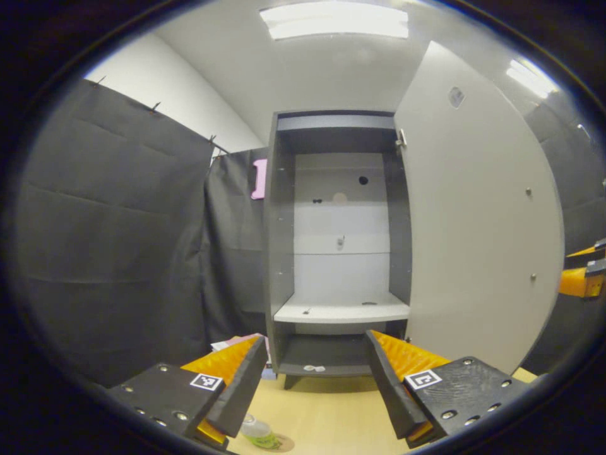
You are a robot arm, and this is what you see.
> Depth to the grey cabinet seen at x=339, y=253, please. In inches, please. Just the number.
30.4
> Which object has the greater depth, pixel x=402, y=269 or pixel x=203, y=222?
pixel x=203, y=222
> Where along the depth axis is pixel x=226, y=295, counting from the camera (inches)? Just the number.
44.6
> Does the gap between the lens and pixel x=458, y=147 exceed 5 inches? Answer yes or no.
yes
> depth of pixel x=419, y=109
In inches, please. Just the number.
13.4
> How far is pixel x=370, y=308 from me, looking through this camera (inches)? Just the number.
21.0
